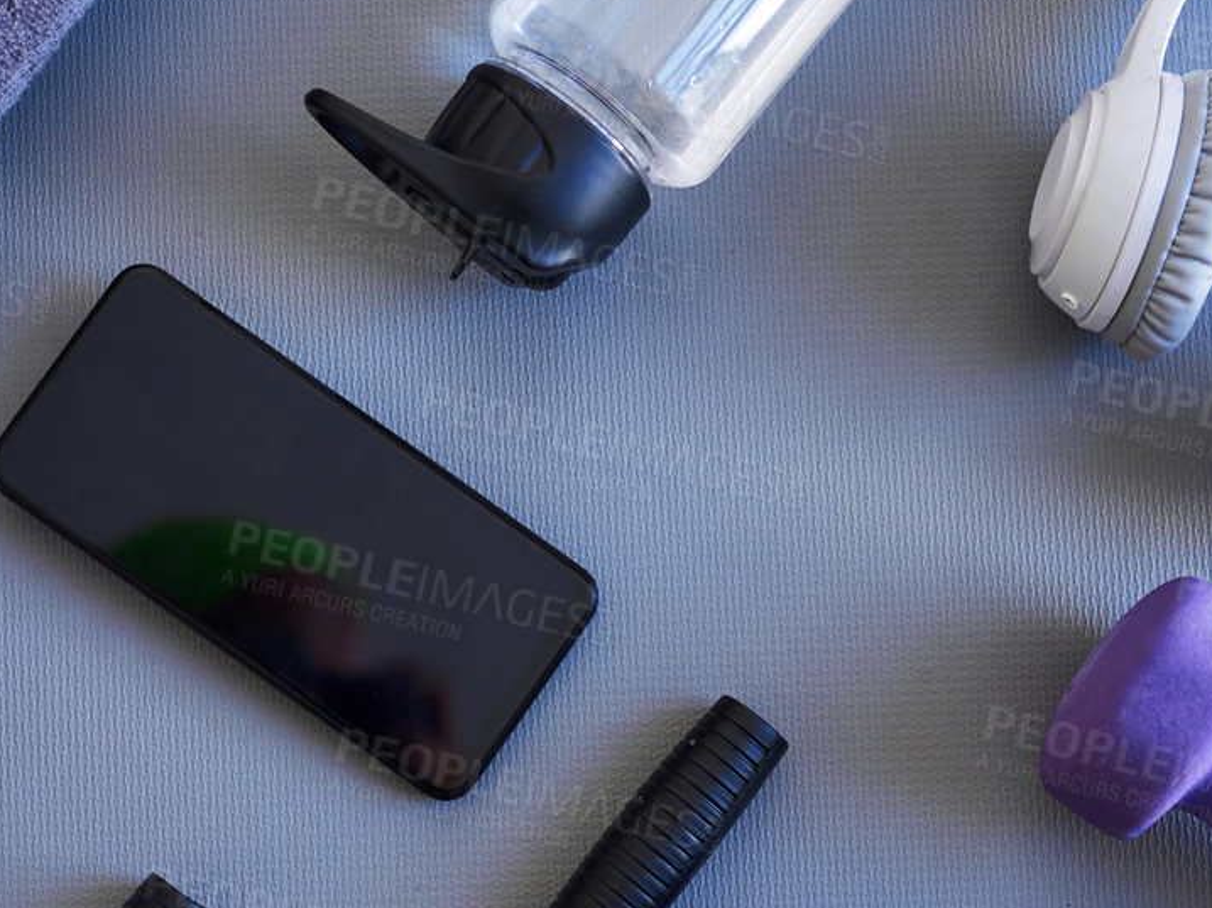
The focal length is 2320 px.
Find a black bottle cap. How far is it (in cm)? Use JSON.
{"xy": [501, 176], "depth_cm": 56.7}
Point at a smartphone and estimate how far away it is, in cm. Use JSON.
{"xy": [294, 530], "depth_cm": 60.7}
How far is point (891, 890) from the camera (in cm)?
61.2
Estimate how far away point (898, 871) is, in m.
0.613
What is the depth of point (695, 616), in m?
0.617
